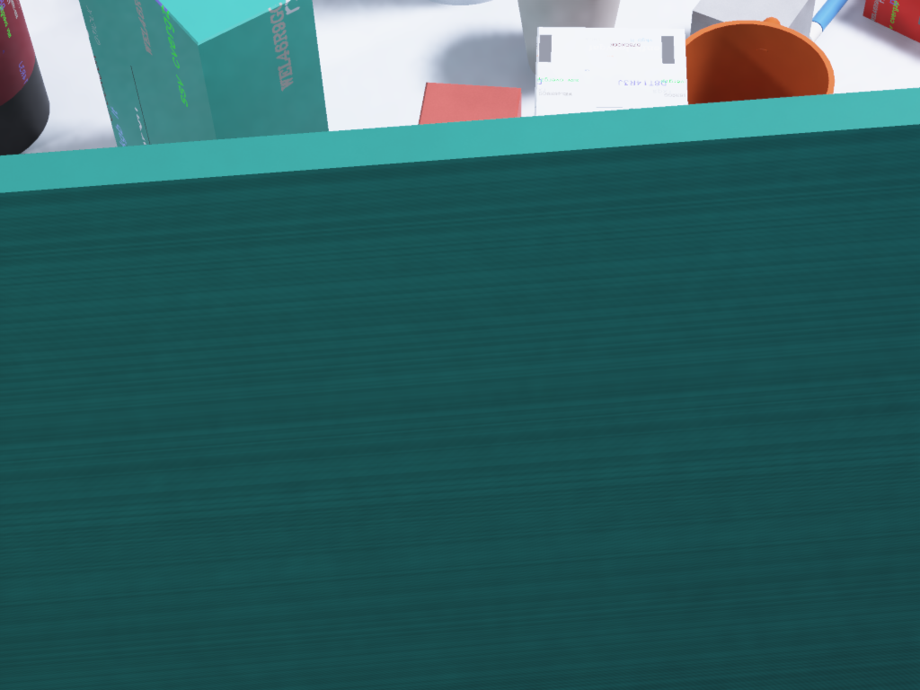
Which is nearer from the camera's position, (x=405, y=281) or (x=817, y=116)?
(x=817, y=116)

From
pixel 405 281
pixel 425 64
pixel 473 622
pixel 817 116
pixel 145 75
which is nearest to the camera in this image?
pixel 817 116

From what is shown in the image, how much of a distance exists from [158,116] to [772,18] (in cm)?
32.6

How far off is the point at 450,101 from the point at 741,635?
34.3 centimetres

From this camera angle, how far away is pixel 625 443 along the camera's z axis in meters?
0.837

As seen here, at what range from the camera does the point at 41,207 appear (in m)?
0.681

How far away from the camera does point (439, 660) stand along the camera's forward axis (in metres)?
0.994

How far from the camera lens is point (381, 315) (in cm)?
74.8

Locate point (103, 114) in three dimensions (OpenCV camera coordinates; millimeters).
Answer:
(-209, -135, 1029)

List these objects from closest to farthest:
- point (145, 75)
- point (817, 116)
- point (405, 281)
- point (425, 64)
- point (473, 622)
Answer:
point (817, 116) → point (405, 281) → point (145, 75) → point (473, 622) → point (425, 64)

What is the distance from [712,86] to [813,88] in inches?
2.22

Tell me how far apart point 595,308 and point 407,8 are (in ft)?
1.268

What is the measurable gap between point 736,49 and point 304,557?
0.347 meters

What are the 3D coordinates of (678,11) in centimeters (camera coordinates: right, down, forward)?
(13.3, -20.3, 106.9)

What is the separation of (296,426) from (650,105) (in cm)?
22.1

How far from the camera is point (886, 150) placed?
0.690m

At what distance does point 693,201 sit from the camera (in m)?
0.705

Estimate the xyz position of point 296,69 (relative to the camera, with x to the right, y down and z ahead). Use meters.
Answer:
(-0.077, -0.130, 0.828)

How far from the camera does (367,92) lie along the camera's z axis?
103.3cm

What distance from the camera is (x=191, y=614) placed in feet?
3.064

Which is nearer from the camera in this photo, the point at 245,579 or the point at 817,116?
the point at 817,116

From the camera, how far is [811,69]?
905 mm
